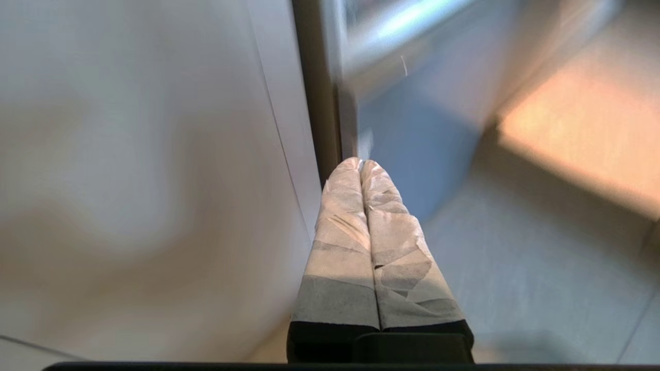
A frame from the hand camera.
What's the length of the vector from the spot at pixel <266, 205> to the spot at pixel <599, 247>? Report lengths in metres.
1.201 metres
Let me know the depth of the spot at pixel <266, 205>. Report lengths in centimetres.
66.5 centimetres
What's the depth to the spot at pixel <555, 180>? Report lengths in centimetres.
135.6 centimetres
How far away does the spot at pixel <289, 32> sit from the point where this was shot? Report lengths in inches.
18.7 inches
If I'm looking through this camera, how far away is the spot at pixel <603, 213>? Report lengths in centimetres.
125.4 centimetres
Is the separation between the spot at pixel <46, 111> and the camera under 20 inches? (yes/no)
yes
